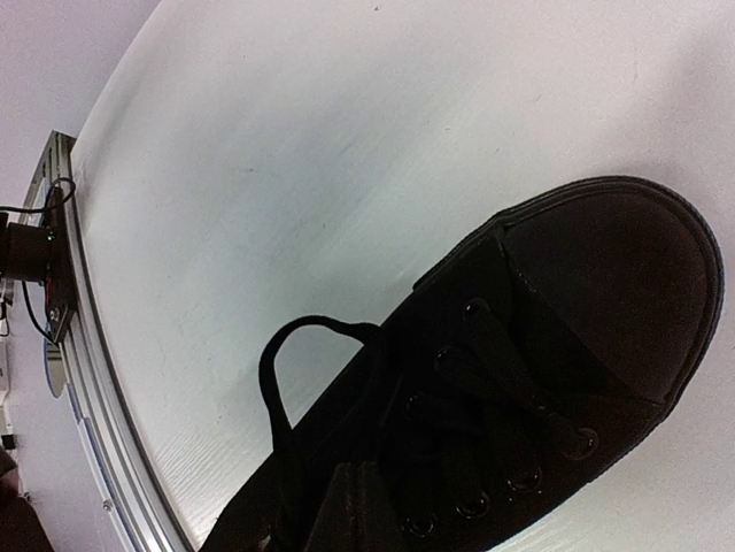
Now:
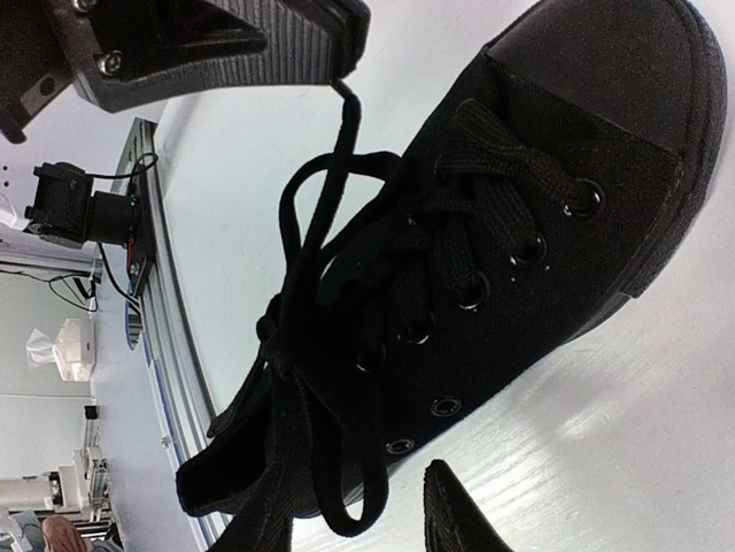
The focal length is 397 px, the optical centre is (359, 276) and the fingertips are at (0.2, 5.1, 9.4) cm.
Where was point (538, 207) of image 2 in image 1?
[539, 444]
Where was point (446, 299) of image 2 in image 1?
[448, 506]
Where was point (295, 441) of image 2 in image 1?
out of view
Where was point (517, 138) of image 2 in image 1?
[529, 375]
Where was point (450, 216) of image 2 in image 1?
[455, 436]
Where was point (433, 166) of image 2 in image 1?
[431, 366]
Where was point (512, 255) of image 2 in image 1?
[512, 482]
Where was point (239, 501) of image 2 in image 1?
out of view
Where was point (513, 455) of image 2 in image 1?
out of view
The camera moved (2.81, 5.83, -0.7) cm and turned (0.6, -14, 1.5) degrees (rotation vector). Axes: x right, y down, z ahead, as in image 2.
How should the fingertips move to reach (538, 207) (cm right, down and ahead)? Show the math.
Match in image 1: (539, 444)
Lens distortion: too large to triangulate
Estimated depth ~ 8.1 cm
Right of the camera ~ 4.0 cm
Down from the camera ~ -1.5 cm
Offset = (right, down, depth) - fingertips = (4.0, -1.5, 8.1) - (0.2, 5.1, 9.4) = (3.8, -6.6, -1.3) cm
If I closed now, would that point be between the fingertips? no
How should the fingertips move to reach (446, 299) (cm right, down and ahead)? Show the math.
Match in image 1: (448, 506)
Lens distortion: too large to triangulate
Estimated depth ~ 9.4 cm
Right of the camera = (x - centre x) * depth / focal length = (446 - 359) * 9.4 / 397 = 2.1 cm
Down from the camera = (y - centre y) * depth / focal length = (299 - 276) * 9.4 / 397 = 0.5 cm
Offset = (right, down, depth) - fingertips = (2.1, 0.5, 9.4) - (0.2, 5.1, 9.4) = (1.9, -4.6, 0.0) cm
If I closed now, would that point be between the fingertips? no
